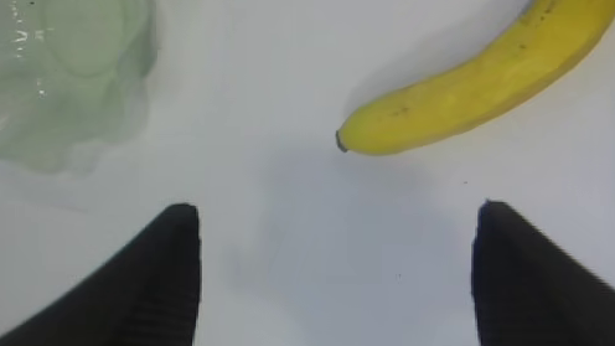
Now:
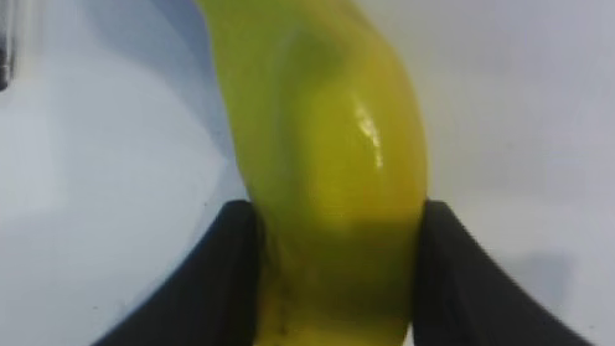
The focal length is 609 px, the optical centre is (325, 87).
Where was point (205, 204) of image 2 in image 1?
[502, 21]
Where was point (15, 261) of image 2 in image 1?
[401, 50]
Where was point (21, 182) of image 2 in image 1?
[416, 8]
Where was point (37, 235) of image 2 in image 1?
[416, 36]
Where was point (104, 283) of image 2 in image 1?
[441, 64]
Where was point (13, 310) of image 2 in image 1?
[390, 79]
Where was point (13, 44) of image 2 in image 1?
out of view
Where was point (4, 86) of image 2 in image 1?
out of view
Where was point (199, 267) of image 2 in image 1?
on the gripper
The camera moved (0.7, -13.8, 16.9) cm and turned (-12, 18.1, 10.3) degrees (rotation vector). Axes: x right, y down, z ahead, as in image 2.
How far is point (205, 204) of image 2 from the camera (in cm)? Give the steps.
Match in image 1: (502, 21)
Lens distortion: small
Without the rotation = (502, 21) rotated by (12, -18.1, -10.3) degrees = (283, -123)
Shift in y = -123 − 204 = -327 px
Pixels from centre = -123 − 87 = -210 px
Depth = (focal length × move down − pixels from centre × move ahead) / shift = (609 × (-13.8) − (-210) × 16.9) / (-327) = (-8404.2 − (-3549)) / (-327) = -4855.2 / (-327) = 14.8 cm
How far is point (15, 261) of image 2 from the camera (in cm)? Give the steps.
Match in image 1: (401, 50)
Lens distortion: small
Without the rotation = (401, 50) rotated by (12, -18.1, -10.3) degrees = (186, -79)
Shift in y = -79 − 261 = -340 px
Pixels from centre = -79 − 87 = -166 px
Depth = (focal length × move down − pixels from centre × move ahead) / shift = (609 × (-13.8) − (-166) × 16.9) / (-340) = (-8404.2 − (-2805.4)) / (-340) = -5598.8 / (-340) = 16.5 cm
